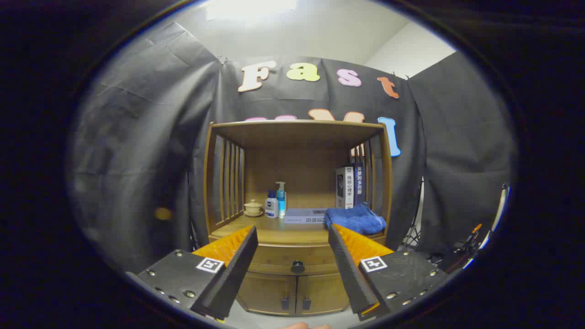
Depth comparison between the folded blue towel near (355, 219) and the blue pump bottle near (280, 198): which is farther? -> the blue pump bottle
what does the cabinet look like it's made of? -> it looks like it's made of wood.
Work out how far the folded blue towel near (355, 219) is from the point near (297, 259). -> roughly 21.8 cm
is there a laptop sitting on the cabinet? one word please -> no
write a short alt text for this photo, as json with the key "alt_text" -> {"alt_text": "fisheye view past two gripper jaws toward a cabinet holding a few items, with colorful letters on dark curtains behind it"}
